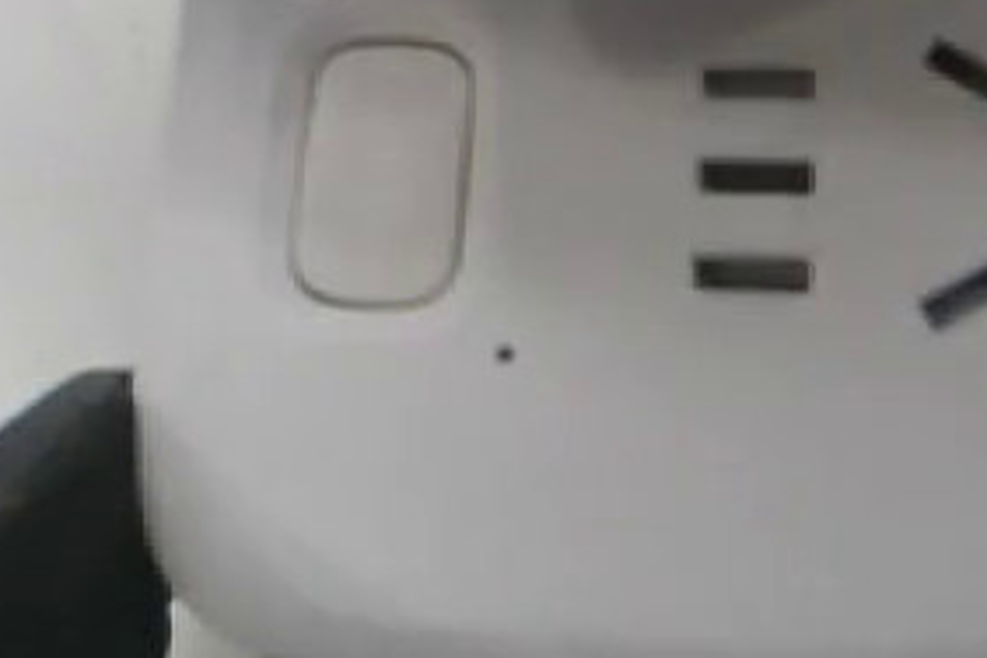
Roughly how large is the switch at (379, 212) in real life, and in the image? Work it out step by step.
Real size ≈ 1.8 cm
Edges: (371, 305), (396, 44)
Size in pixels = √((396 − 371)² + (305 − 44)²) = 262 px
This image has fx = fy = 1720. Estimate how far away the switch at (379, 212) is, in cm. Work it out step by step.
Depth = focal length × real size ÷ size in pixels = 1720 × 1.8 ÷ 262 = 11.8 cm
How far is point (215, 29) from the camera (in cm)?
12.1
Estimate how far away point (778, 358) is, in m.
0.109
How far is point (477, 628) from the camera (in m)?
0.107
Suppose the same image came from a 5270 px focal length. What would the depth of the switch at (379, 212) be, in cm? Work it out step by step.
Depth = focal length × real size ÷ size in pixels = 5270 × 1.8 ÷ 262 = 36.2 cm
